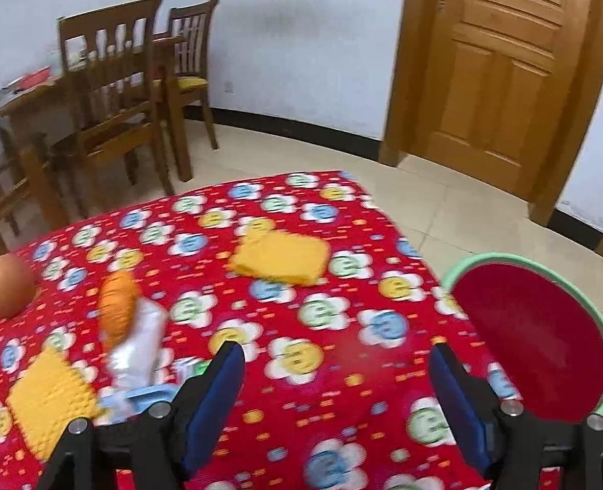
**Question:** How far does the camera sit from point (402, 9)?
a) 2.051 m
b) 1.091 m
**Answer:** b

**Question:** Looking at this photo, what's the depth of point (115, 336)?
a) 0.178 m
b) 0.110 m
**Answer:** a

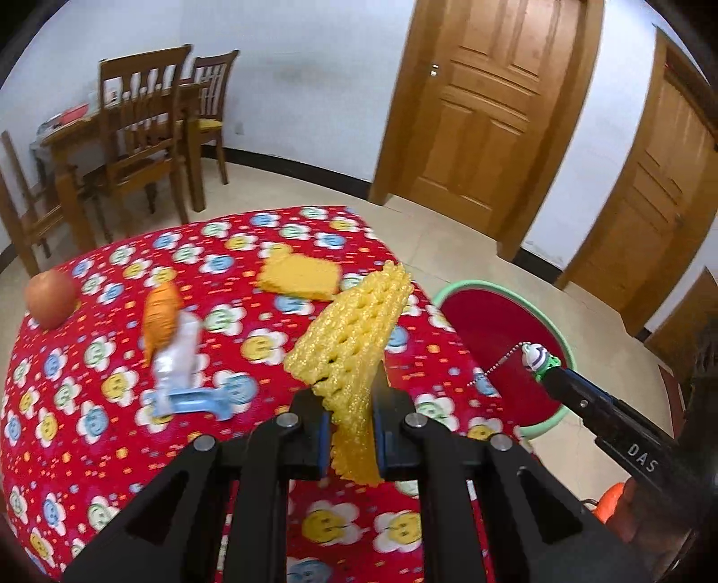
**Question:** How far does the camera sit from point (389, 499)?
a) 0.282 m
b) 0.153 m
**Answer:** b

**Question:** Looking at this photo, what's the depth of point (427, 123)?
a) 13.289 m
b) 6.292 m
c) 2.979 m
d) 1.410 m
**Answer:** d

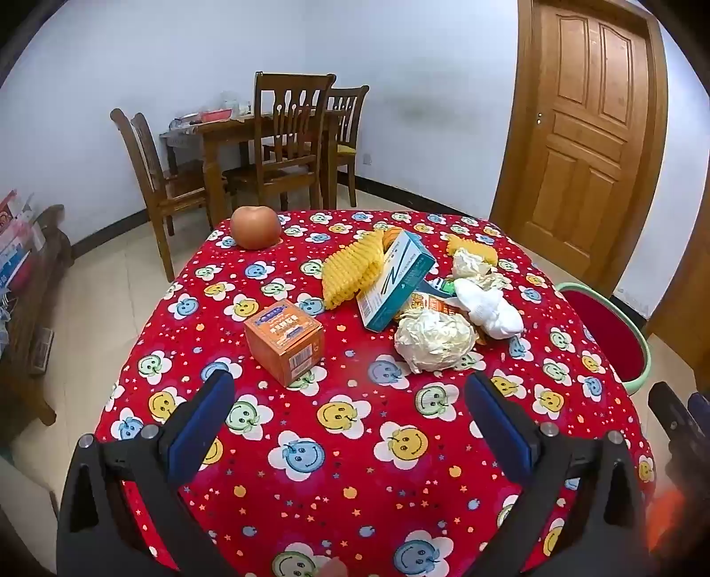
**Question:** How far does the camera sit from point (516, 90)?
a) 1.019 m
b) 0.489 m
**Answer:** a

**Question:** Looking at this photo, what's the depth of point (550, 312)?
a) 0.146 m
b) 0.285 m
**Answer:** b

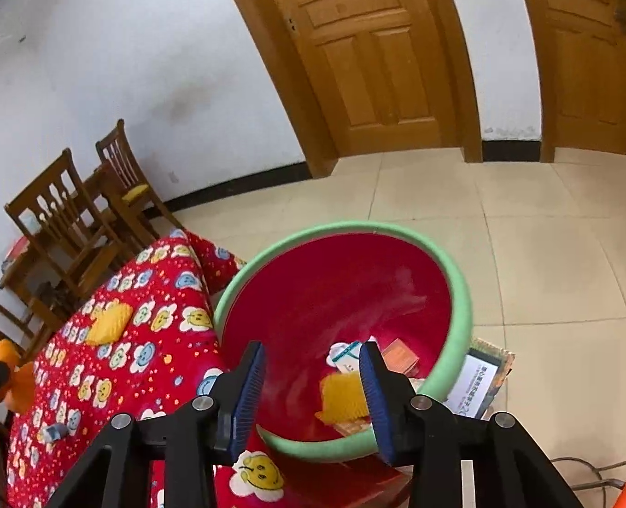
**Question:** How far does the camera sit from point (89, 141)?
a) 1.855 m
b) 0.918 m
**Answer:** a

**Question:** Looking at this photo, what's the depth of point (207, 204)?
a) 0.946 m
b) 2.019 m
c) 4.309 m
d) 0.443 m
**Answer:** b

